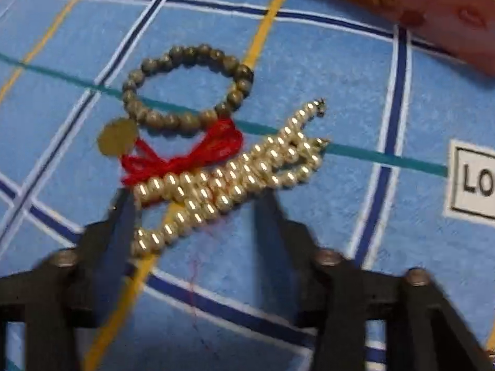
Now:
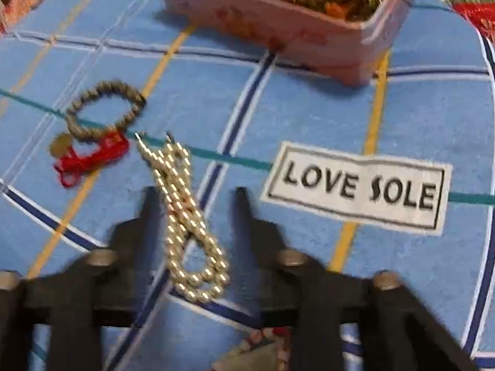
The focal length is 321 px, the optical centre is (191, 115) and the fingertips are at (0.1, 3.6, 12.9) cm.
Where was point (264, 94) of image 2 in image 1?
[414, 78]
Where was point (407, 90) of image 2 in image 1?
out of view
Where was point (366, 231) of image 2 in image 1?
out of view
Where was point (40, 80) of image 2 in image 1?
[71, 44]
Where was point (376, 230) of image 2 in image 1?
out of view
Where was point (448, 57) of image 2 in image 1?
out of view
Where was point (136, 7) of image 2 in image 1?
out of view
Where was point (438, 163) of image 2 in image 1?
out of view
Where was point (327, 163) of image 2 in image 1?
out of view
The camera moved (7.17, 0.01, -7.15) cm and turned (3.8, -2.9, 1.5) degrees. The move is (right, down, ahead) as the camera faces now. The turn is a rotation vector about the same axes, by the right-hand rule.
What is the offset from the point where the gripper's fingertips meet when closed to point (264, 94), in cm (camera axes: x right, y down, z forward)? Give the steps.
Match in image 1: (414, 78)
Lens distortion: too large to triangulate
Estimated depth ~ 19.8 cm
Right of the camera ~ 4.7 cm
Down from the camera ~ -1.3 cm
From the fingertips = (right, down, depth) - fingertips = (4.7, -1.3, 19.8) - (0.1, 3.6, 12.9) = (4.6, -4.9, 6.9) cm
Between the fingers? no
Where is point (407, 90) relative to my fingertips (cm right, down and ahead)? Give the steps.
Match in image 1: out of view, so can't triangulate
Estimated depth ~ 15.8 cm
Right of the camera ~ 12.8 cm
Down from the camera ~ -1.5 cm
From the fingertips = (right, down, depth) - fingertips = (12.8, -1.5, 15.8) - (0.1, 3.6, 12.9) = (12.7, -5.1, 2.9) cm
Between the fingers? no
